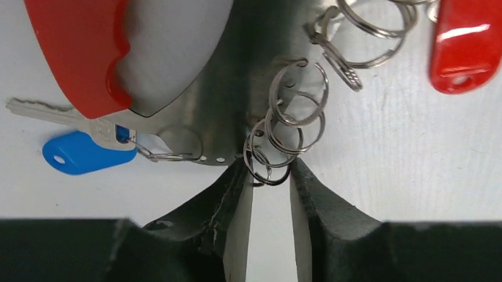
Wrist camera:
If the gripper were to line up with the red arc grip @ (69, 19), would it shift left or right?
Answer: left
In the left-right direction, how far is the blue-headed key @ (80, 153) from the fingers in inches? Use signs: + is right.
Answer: -3.6
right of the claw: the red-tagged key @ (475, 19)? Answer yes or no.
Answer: Yes.
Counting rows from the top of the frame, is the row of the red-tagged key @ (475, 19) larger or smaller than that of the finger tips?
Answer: Smaller.
